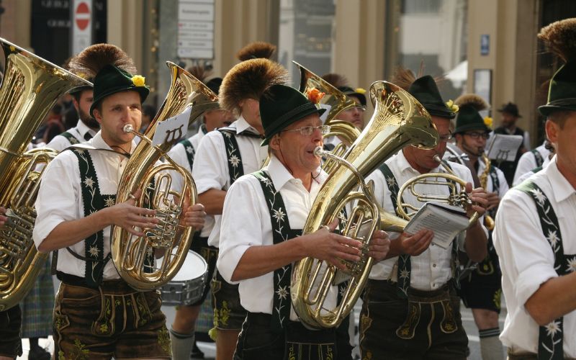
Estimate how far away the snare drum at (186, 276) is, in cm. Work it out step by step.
Opposite edges: (201, 255), (163, 305)
Real size: about 36.8 cm
Size in the image = sqrt((201 - 163)^2 + (305 - 255)^2) = 63 px
Focal length: about 2040 px
Distance = focal length * real size / size in the image = 2040 * 36.8 / 63 = 1191.6 cm
